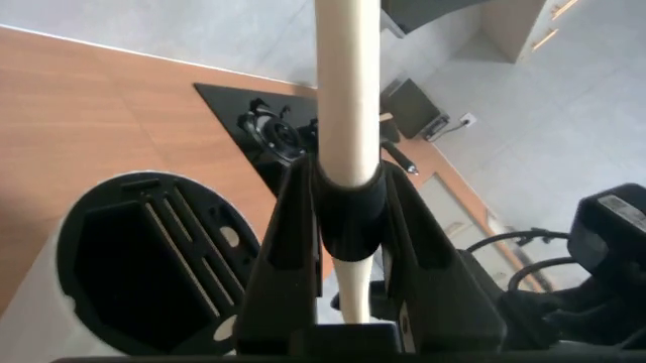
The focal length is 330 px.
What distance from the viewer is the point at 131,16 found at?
1.754 ft

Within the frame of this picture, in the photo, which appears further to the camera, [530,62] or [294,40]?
[530,62]

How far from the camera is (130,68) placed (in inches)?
21.96

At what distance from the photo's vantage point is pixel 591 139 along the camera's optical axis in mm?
1474

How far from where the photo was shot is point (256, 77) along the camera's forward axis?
0.880 m

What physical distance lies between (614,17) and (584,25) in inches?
3.94

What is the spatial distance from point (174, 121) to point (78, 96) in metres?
0.143

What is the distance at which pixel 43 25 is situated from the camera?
18.53 inches

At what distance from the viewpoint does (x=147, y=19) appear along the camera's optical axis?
558 mm

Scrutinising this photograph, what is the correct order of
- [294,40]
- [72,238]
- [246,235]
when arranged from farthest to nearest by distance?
[294,40] > [246,235] > [72,238]

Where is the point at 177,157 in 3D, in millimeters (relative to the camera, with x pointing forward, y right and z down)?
(533, -240, -43)

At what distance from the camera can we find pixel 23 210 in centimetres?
33.3

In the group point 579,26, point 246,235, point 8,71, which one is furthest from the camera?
point 579,26

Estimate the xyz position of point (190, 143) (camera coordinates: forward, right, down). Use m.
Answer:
(0.570, -0.233, -0.071)

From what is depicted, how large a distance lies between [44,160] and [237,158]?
0.983ft

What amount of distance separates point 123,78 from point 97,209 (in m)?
0.440

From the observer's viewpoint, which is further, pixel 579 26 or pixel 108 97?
pixel 579 26

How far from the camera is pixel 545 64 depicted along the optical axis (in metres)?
1.515

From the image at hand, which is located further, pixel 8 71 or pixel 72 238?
pixel 8 71

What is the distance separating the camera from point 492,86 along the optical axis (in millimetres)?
1623

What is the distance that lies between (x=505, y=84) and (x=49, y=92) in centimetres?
175.5

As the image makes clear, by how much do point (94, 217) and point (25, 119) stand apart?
1.044ft

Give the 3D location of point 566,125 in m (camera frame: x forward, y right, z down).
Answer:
(1.509, 1.133, -0.274)
